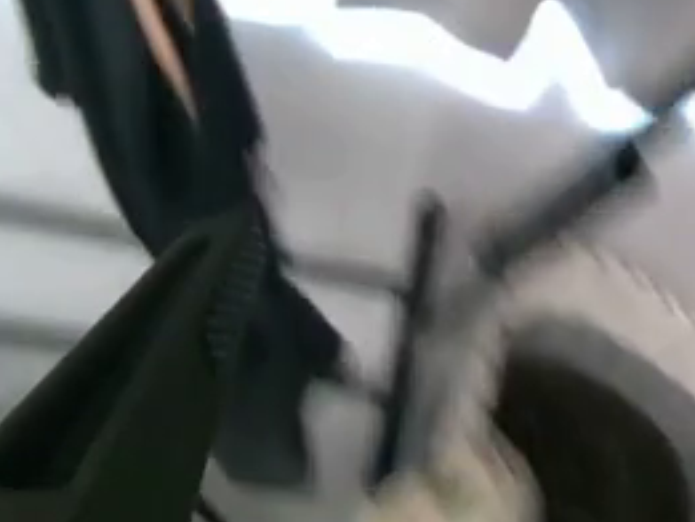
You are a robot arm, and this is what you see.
Of the spot at pixel column 403, row 320 and the spot at pixel column 669, row 419, the shallower in depth is the spot at pixel column 669, row 419.
The spot at pixel column 435, row 27 has a depth from the camera of 119 centimetres.
Measured from the camera, the spot at pixel column 323, row 43 is 121 centimetres away.
The range from the camera to the spot at pixel column 350, row 312 is 116 centimetres.
The spot at pixel column 1, row 163 is at a depth of 114 centimetres.
Looking through the camera, the spot at pixel column 675, row 246 is about 126 centimetres away.
As the crow flies, the spot at pixel column 435, row 27 to the spot at pixel column 669, row 419 is 61 centimetres.
